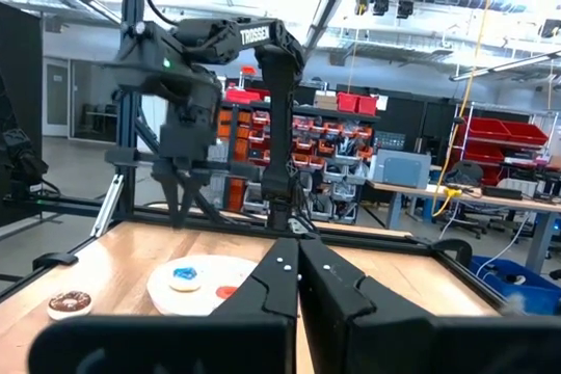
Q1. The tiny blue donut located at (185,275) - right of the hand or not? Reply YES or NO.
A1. NO

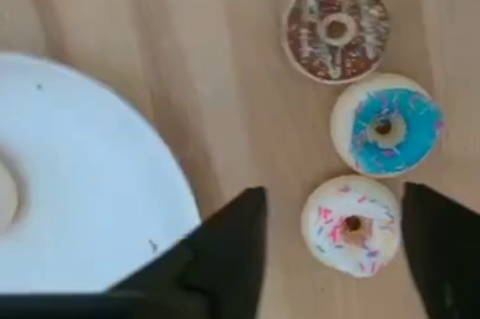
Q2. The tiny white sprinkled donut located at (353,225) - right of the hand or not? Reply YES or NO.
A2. YES

